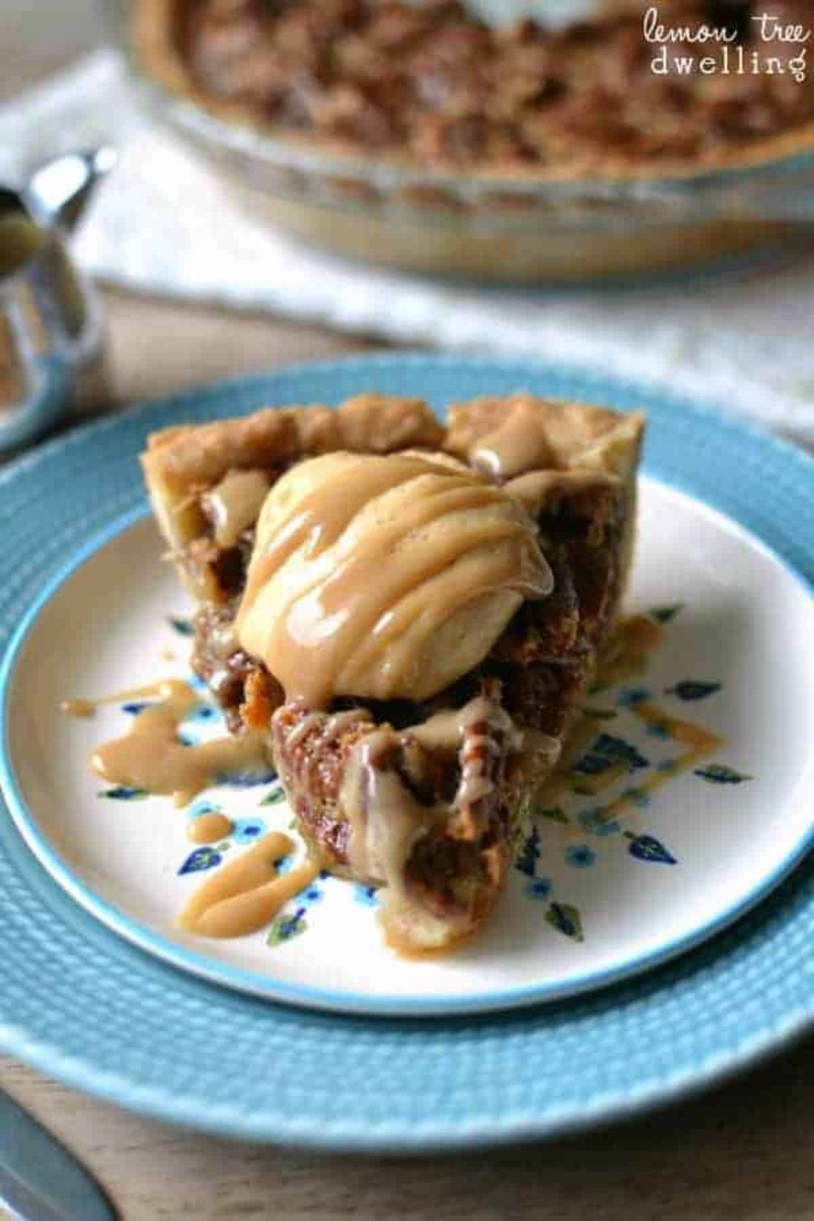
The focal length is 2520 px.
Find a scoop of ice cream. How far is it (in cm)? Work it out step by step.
Position in the image: (383, 575)
Edges: (237, 619), (534, 529)
Apparent span = √((534 - 237)² + (619 - 529)²) = 310 px
Actual span ≈ 5.4 cm
Distance = focal length × actual span / apparent span = 2520 × 5.4 / 310 = 43.9 cm
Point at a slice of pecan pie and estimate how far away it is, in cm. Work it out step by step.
Position in the image: (401, 619)
Edges: (377, 395), (436, 946)
Apparent span = √((436 - 377)² + (946 - 395)²) = 554 px
Actual span ≈ 9.8 cm
Distance = focal length × actual span / apparent span = 2520 × 9.8 / 554 = 44.6 cm
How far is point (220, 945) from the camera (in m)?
0.424
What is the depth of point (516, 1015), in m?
0.408
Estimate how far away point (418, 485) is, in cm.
44.7
